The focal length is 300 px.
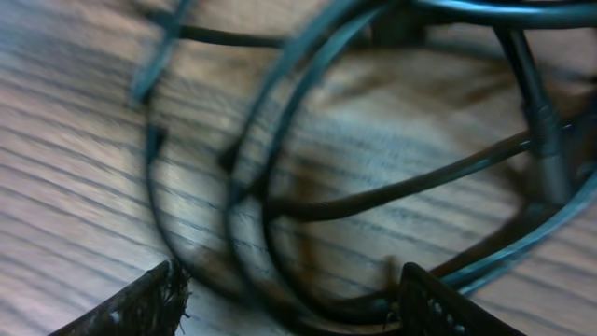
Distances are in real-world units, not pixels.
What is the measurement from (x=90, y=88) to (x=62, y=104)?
0.013 meters

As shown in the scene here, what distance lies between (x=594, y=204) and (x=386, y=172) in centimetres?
7.4

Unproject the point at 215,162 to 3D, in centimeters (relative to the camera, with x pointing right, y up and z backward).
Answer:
(-3.0, 0.1, -11.4)

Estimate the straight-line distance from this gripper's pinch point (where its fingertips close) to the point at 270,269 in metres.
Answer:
0.017

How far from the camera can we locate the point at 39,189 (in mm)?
115

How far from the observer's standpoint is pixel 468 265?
107 millimetres

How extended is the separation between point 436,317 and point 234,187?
7.5 centimetres

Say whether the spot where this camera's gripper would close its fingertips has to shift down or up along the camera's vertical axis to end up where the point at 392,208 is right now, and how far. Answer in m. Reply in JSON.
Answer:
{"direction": "up", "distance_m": 0.020}

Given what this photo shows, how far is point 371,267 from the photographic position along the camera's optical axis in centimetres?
10.8

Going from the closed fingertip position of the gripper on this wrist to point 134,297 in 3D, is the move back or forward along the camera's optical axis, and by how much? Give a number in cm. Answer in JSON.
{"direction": "back", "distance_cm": 2.7}

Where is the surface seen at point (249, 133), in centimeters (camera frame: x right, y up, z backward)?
(-1.7, 1.3, -11.4)

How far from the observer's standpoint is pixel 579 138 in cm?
10.9

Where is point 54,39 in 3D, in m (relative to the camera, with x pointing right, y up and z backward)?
(-0.097, 0.051, -0.121)

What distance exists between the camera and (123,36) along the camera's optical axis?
12.0 centimetres

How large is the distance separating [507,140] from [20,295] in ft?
0.623

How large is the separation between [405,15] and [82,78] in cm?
12.9

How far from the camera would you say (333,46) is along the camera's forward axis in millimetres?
116

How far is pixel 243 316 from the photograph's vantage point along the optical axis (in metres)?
0.108

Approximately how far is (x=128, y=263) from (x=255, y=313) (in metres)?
0.050

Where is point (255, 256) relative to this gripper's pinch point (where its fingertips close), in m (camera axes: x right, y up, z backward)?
(-0.015, 0.002, -0.015)

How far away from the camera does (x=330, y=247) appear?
0.359 feet

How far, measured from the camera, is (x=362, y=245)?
4.29 inches
